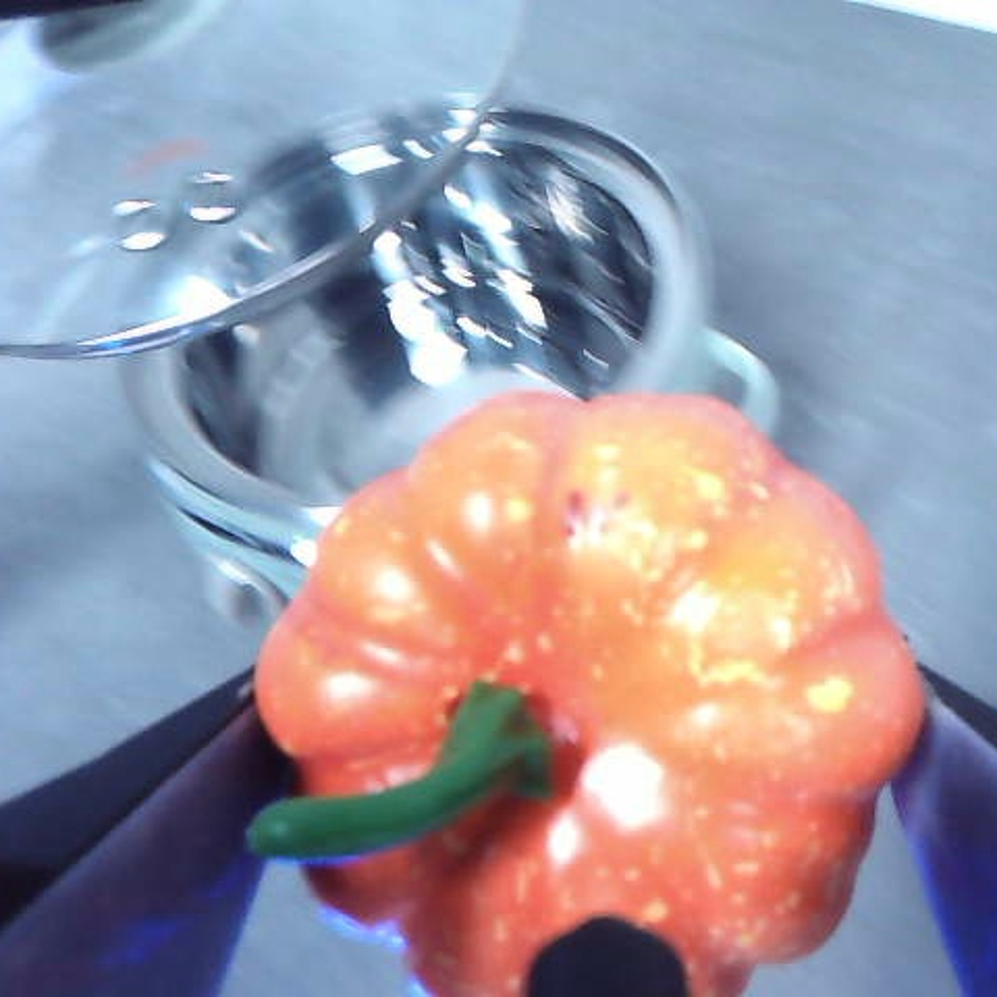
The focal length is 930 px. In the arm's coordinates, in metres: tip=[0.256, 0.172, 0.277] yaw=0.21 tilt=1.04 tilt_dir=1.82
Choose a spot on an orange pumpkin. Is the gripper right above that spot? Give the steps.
Orange pumpkin: pixel (620, 626)
Spot straight below the gripper: (591, 676)
Offset right in the image ≈ 0.005 m
Offset up in the image ≈ -0.018 m, ignoring height (the point only appears above the landing spot because of the viewpoint)
Image right, in the arm's axes = (cos(yaw), sin(yaw)) = (cos(0.21), sin(0.21)) = (0.978, 0.208)
Image up, in the arm's axes = (-sin(yaw), cos(yaw)) = (-0.208, 0.978)
Move = offset right × image right + offset up × image up = 0.005 × (0.978, 0.208) + (-0.018) × (-0.208, 0.978) = (0.009, -0.017) m
Goal = tip + move = (0.256, 0.172) + (0.009, -0.017) = (0.265, 0.155) m
Distance to move = √(0.009² + (-0.017)²) = 0.019 m
Lined up (within 0.02 m)? 0.019 < 0.02, so yes
